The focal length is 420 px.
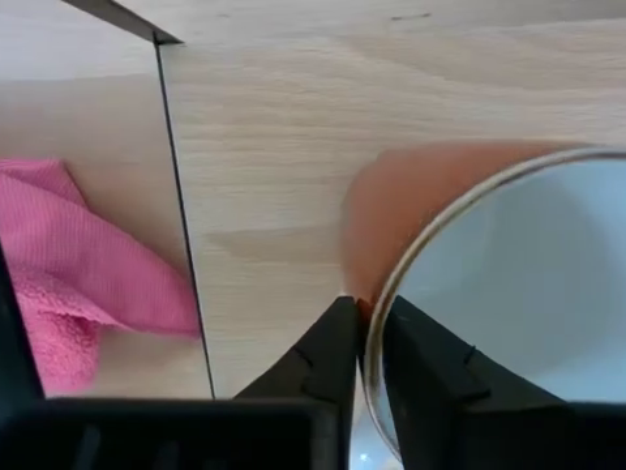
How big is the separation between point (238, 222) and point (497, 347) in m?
0.13

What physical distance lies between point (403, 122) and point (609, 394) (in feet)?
0.44

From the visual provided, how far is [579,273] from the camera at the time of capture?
0.408 ft

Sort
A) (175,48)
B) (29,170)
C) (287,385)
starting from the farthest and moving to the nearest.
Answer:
(29,170)
(175,48)
(287,385)

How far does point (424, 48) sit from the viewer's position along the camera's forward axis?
0.19 m

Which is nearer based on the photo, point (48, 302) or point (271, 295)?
point (48, 302)

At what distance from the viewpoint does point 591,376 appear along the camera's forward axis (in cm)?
12.7

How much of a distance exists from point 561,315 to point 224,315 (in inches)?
6.17

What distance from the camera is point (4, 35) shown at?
0.22m

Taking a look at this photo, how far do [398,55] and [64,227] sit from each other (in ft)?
0.57

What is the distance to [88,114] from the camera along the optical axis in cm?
23.1

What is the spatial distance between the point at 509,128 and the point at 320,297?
0.13m

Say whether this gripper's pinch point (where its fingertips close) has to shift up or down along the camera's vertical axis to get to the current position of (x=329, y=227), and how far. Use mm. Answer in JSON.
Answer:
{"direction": "up", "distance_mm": 24}

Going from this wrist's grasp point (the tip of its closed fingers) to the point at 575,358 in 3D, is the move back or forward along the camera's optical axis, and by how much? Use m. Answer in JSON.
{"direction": "forward", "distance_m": 0.019}

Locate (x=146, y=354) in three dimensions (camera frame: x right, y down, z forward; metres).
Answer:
(-0.108, 0.078, 0.273)

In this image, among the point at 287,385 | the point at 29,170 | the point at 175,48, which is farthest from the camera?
the point at 29,170

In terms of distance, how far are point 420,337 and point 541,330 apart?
77mm

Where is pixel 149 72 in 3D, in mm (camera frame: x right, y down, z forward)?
(-88, -87, 227)

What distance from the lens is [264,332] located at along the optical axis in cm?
22.8

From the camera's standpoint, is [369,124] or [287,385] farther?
[369,124]

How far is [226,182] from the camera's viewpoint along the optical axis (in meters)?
0.20

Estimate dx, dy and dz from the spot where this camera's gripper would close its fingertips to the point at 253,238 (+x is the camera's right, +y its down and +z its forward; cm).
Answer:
(-4.1, -1.9, 10.2)

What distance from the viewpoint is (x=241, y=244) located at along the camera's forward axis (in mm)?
212

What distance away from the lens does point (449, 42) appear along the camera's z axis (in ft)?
0.62

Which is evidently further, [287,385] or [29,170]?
[29,170]

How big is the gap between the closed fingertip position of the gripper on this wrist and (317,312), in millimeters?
119

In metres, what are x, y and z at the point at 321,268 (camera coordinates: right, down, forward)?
(0.004, 0.017, 0.219)
